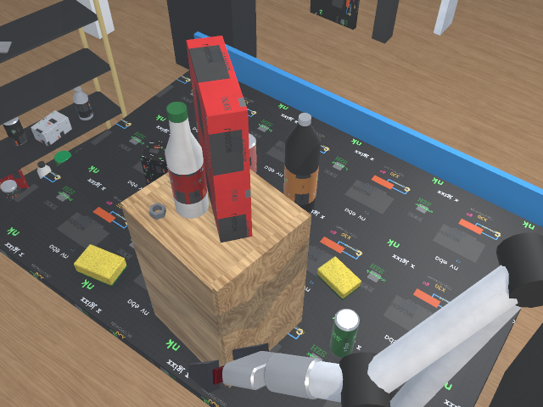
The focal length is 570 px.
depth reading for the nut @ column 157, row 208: 1.03 m.
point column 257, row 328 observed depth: 1.15 m.
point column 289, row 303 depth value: 1.20 m.
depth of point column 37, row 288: 2.30 m.
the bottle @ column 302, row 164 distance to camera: 1.39 m.
